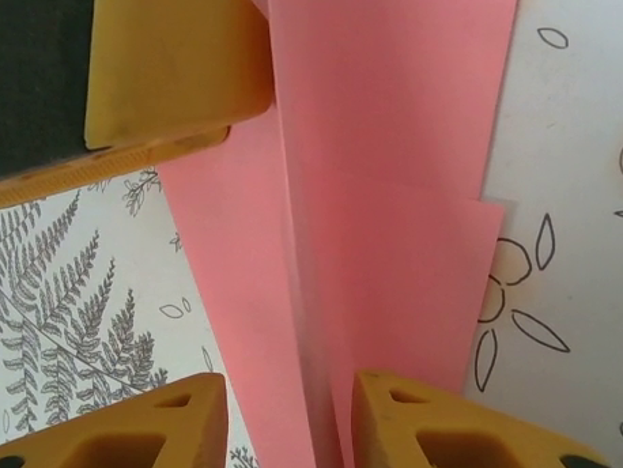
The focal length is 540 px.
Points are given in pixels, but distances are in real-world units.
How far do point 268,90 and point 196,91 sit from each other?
0.022m

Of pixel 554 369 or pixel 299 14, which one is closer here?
pixel 554 369

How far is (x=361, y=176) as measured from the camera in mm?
113

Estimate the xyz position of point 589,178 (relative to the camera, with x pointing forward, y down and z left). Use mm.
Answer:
(91, -9, -46)

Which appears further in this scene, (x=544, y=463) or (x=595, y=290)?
(x=595, y=290)

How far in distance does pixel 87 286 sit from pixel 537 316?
0.134 metres

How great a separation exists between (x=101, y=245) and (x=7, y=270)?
61 mm

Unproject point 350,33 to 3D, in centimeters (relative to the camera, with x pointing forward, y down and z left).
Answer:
(11.5, -4.4, -0.8)

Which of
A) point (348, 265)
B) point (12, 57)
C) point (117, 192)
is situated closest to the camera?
point (12, 57)

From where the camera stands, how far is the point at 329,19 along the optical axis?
11.8 centimetres

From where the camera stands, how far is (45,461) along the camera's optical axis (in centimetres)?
6.4

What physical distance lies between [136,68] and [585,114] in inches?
2.88

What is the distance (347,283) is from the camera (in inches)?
4.51

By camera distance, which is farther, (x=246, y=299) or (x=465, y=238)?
(x=246, y=299)

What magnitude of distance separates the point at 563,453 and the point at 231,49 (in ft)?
0.232

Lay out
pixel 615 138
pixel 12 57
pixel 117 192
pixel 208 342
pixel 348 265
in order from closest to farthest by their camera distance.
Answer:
1. pixel 12 57
2. pixel 615 138
3. pixel 348 265
4. pixel 208 342
5. pixel 117 192

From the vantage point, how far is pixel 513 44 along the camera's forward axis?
9.8 centimetres

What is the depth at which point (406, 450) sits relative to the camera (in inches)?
2.67

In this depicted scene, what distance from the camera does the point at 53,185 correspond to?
0.126 meters

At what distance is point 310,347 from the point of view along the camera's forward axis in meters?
0.116

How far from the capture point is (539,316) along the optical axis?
0.094 metres

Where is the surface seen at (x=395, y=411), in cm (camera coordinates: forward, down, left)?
(7.8, 2.5, -1.2)

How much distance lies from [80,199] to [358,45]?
110 mm
